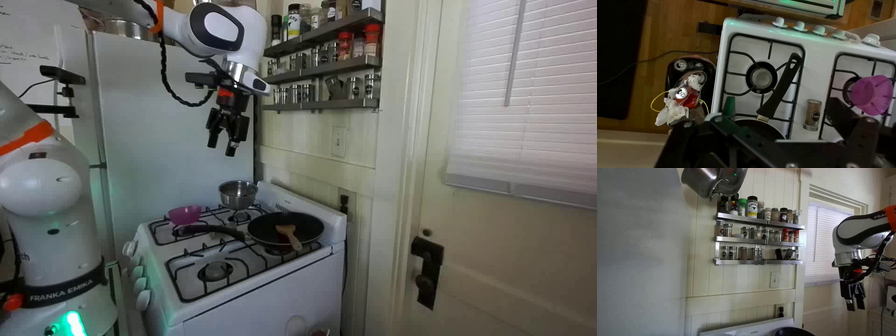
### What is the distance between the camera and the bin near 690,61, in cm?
Approximately 89.1 cm

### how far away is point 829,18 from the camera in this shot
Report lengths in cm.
Approximately 55.6 cm

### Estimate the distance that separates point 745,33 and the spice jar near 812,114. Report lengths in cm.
Approximately 31.9 cm

